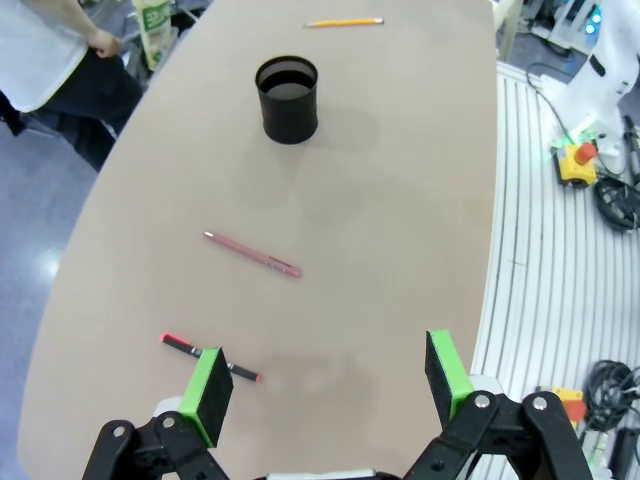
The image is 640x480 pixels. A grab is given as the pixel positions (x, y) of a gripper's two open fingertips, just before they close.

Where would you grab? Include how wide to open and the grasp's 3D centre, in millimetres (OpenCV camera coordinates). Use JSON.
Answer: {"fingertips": [[255, 106], [319, 108]], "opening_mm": 86, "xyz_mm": [-44, -184, 454]}

